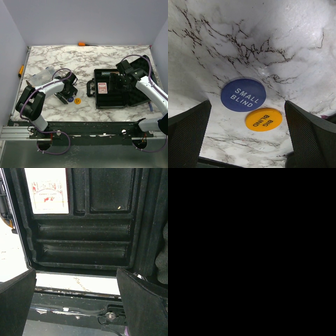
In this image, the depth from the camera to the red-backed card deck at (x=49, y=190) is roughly 222 millimetres.
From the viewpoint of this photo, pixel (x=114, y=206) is 236 millimetres away.
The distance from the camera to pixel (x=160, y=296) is 70 millimetres.
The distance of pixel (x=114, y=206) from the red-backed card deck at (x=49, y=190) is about 112 millimetres.
